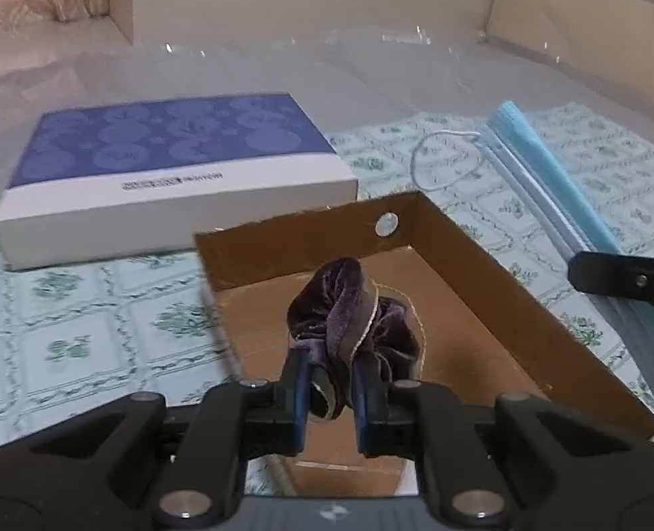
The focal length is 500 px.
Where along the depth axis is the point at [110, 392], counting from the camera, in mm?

About 330 millimetres

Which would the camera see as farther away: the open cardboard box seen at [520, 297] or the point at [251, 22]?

The point at [251, 22]

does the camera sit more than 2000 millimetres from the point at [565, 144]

No

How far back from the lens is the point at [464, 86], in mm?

About 979 millimetres

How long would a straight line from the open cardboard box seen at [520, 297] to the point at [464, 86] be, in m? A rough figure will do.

About 0.75 metres

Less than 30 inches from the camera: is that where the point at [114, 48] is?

No

